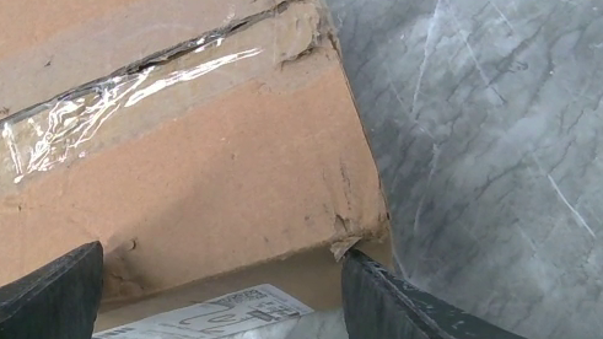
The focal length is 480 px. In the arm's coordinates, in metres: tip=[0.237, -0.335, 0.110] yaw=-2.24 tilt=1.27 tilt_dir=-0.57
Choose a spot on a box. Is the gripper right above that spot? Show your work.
Box: at (139, 96)
Spot straight below the gripper: (221, 257)
Offset right in the image ≈ -0.028 m
Offset up in the image ≈ 0.056 m
Image right, in the arm's axes = (cos(yaw), sin(yaw)) = (cos(-2.24), sin(-2.24)) = (-0.620, -0.784)
Image up, in the arm's axes = (-sin(yaw), cos(yaw)) = (0.784, -0.620)
Move = offset right × image right + offset up × image up = -0.028 × (-0.620, -0.784) + 0.056 × (0.784, -0.620) = (0.061, -0.013) m
Goal = tip + move = (0.237, -0.335) + (0.061, -0.013) = (0.298, -0.348) m
Distance to move = √(0.061² + (-0.013)²) = 0.062 m
Lined up (within 0.02 m)? 0.062 ≥ 0.02, so no
